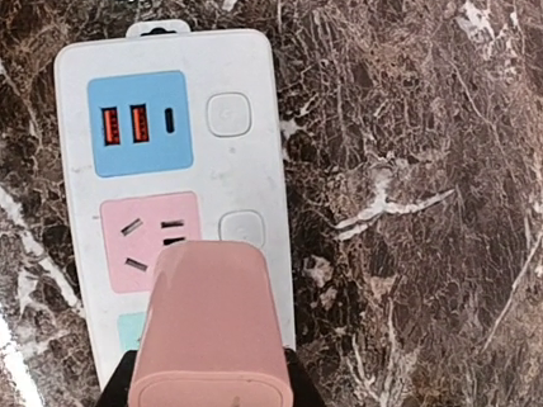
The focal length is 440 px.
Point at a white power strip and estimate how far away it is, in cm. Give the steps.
Pixel: (168, 117)
Edge pixels: (69, 210), (285, 187)
Size in the image = √((285 − 69)² + (210 − 187)²) = 217 px
Real size ≈ 7.7 cm
Depth = focal length × real size / size in the image = 440 × 7.7 / 217 = 15.6 cm
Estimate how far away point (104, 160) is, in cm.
14.5
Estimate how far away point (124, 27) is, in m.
0.175
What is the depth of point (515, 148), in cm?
20.7
